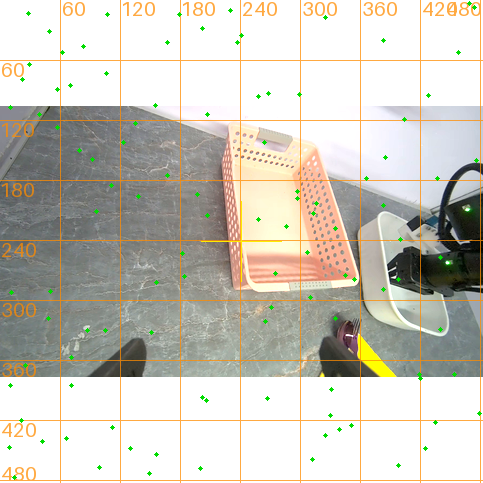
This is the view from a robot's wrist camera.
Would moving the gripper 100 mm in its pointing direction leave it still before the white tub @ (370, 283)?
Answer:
Yep.
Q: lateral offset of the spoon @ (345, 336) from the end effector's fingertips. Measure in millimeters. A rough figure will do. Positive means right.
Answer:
220
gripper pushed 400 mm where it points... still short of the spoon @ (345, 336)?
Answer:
Nope.
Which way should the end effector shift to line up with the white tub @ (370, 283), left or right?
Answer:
right
